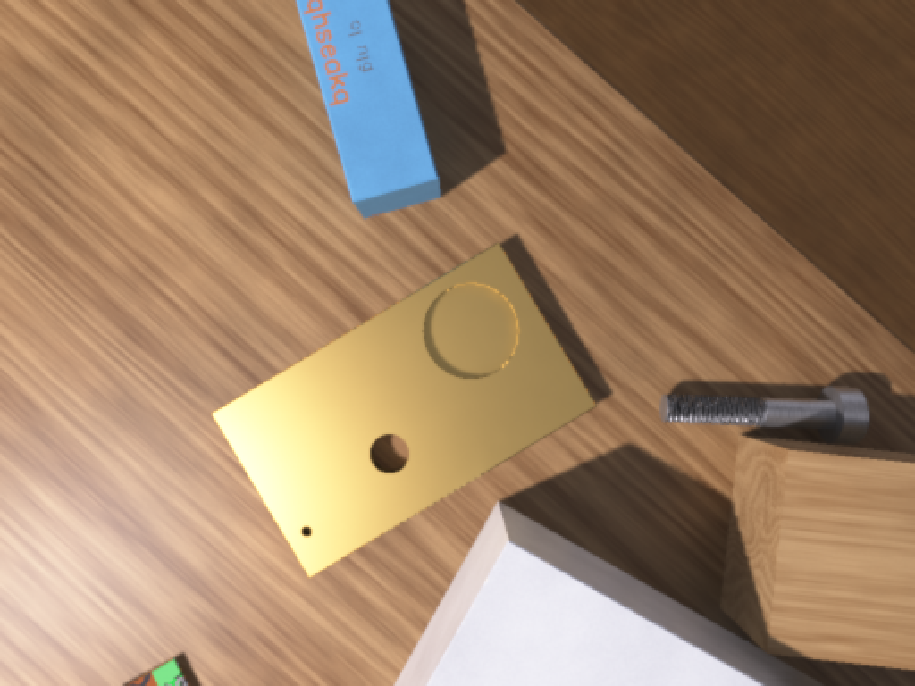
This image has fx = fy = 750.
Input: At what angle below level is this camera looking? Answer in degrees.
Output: 89 deg
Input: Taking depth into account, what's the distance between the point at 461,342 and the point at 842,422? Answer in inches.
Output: 6.0in
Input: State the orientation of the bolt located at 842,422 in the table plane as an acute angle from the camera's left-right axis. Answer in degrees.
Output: 2 deg
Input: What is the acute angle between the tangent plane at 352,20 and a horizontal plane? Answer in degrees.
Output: 0 deg
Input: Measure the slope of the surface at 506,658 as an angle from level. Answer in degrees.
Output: 0 deg
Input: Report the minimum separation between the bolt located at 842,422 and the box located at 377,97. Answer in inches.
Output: 4.8in
